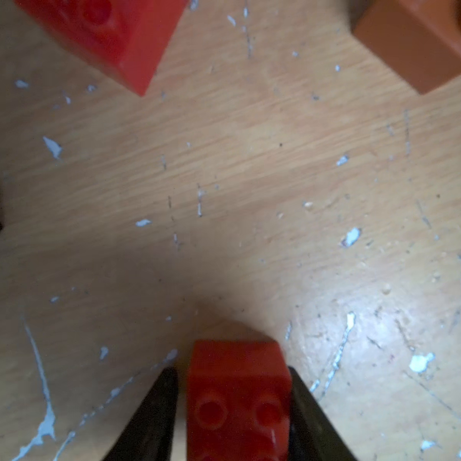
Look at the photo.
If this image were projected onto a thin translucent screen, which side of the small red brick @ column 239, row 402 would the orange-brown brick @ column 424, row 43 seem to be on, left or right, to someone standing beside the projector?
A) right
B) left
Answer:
A)
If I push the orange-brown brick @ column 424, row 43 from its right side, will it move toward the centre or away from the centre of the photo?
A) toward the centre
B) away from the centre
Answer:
A)
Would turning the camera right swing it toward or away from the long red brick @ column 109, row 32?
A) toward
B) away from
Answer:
B)
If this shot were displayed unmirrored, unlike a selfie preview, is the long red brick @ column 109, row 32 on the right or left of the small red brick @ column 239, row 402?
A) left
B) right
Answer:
A)
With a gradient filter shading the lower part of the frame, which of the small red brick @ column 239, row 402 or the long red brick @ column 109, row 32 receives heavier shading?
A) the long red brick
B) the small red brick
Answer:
B)
